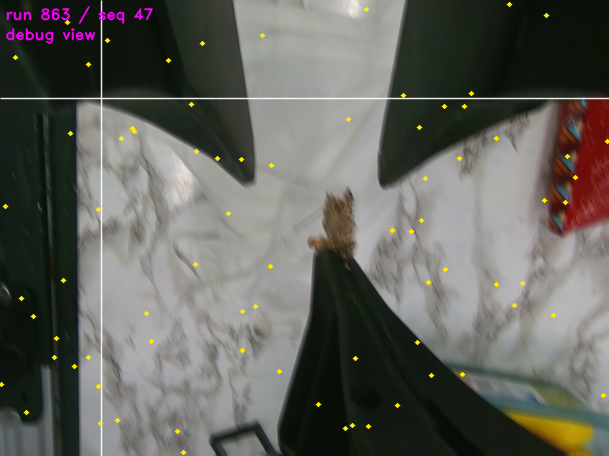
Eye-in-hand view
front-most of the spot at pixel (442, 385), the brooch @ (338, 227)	the spot at pixel (442, 385)
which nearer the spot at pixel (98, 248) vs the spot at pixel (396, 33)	the spot at pixel (396, 33)
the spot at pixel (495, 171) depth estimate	36.9 centimetres
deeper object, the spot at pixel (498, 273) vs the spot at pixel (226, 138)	the spot at pixel (498, 273)
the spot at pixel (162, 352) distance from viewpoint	44.2 centimetres
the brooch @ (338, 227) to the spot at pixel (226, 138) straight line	7.4 centimetres
